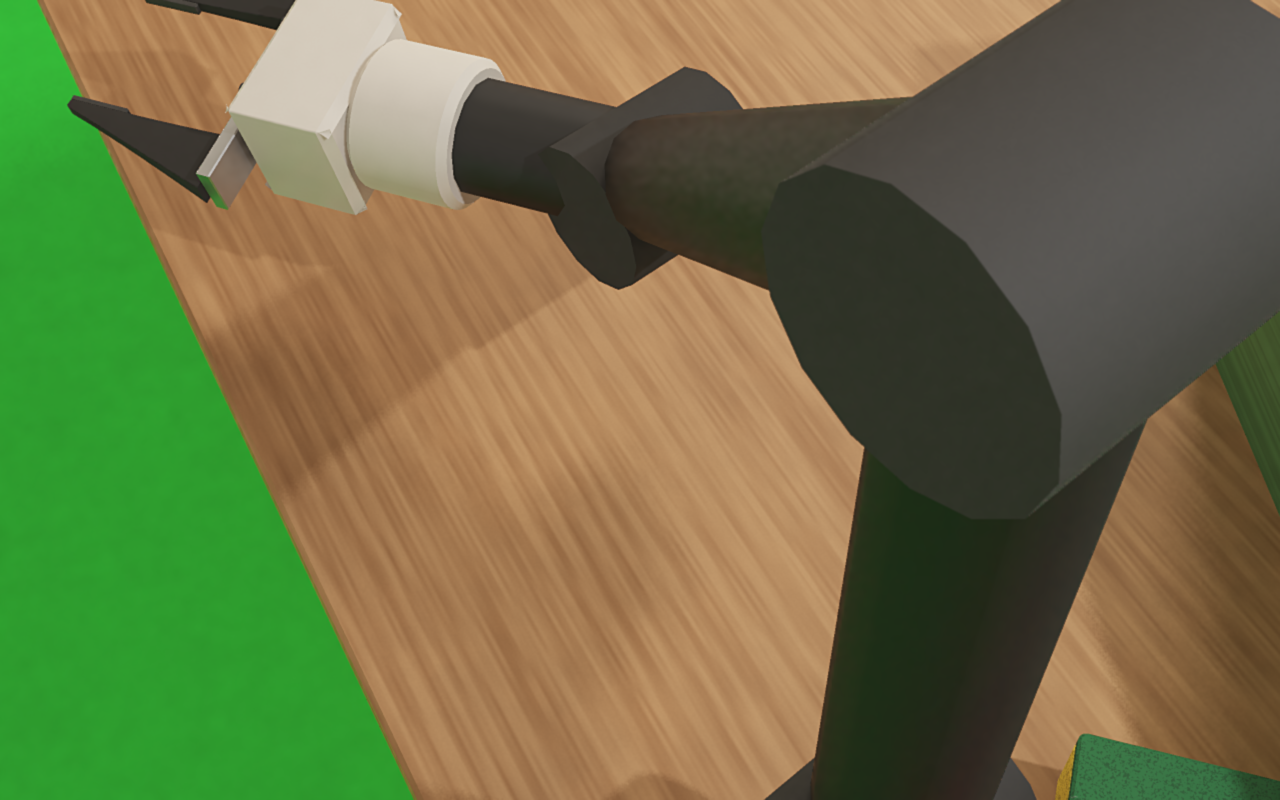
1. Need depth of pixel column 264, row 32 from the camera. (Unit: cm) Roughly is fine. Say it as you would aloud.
Seventy-eight centimetres
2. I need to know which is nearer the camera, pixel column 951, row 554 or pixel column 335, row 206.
Pixel column 951, row 554
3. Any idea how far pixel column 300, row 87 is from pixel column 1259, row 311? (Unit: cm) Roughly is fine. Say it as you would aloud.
Forty-three centimetres
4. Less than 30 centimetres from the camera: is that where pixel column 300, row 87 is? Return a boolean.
False
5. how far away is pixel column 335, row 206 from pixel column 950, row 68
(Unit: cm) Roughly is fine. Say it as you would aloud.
Thirty-one centimetres
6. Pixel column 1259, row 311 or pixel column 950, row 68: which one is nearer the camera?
Pixel column 1259, row 311
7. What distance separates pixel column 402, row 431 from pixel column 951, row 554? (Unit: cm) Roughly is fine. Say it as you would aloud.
Forty centimetres
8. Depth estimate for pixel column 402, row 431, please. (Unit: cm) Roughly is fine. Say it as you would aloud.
Sixty-four centimetres
